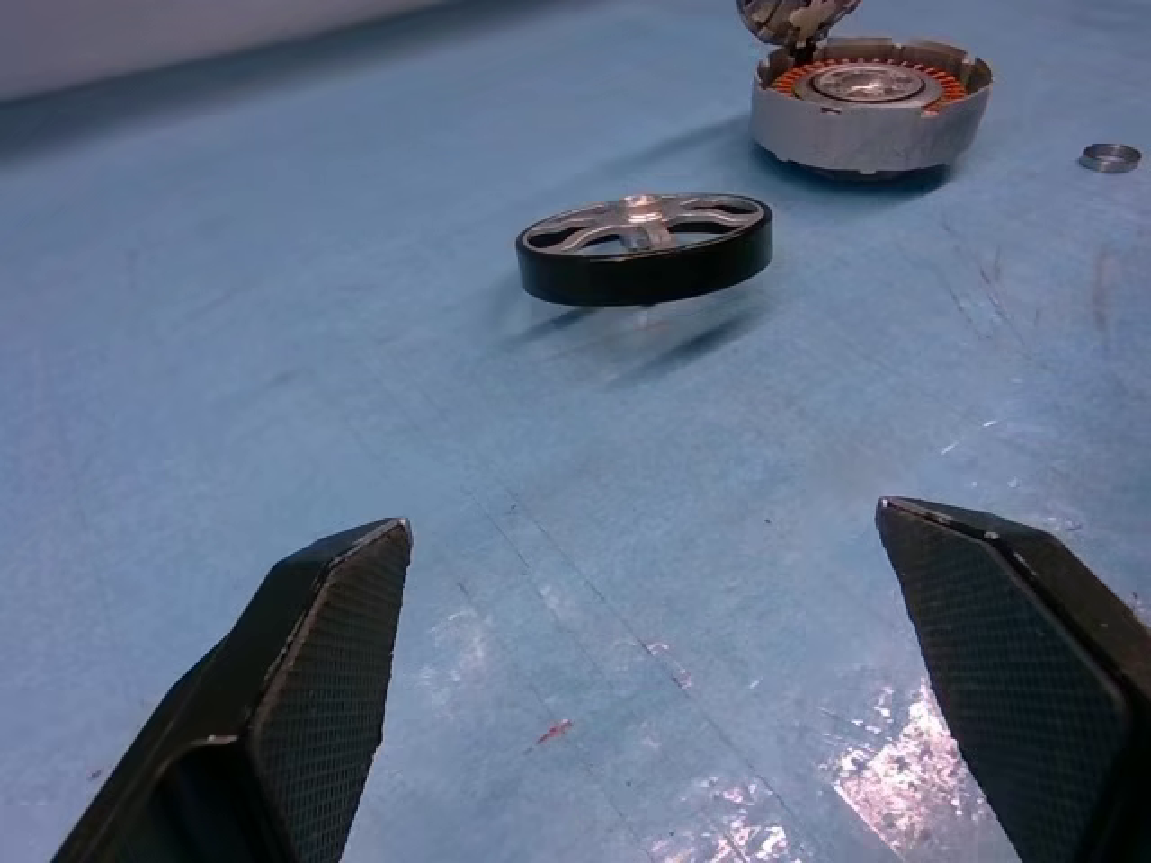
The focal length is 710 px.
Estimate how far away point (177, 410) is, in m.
0.23
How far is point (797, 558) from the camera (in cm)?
17.5
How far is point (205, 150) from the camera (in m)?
0.35
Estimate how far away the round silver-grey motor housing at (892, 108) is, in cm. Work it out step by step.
Real size ≈ 9.1 cm
Edge pixels: (754, 98), (982, 115)
Apparent size = √((982 - 754)² + (115 - 98)²) = 229 px
Depth = focal length · real size / apparent size = 710 · 9.1 / 229 = 28.2 cm
